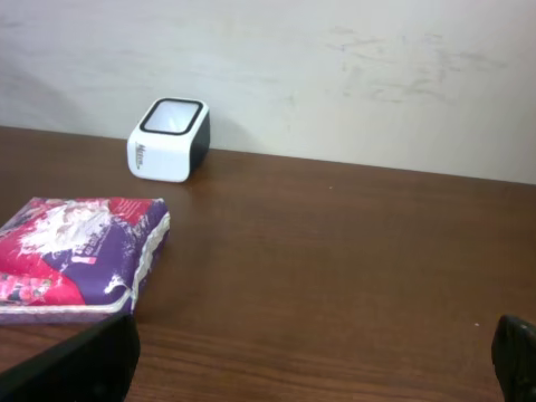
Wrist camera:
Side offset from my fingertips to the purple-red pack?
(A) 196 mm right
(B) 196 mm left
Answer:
(B) 196 mm left
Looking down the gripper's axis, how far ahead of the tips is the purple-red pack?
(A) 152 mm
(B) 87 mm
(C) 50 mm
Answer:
(A) 152 mm
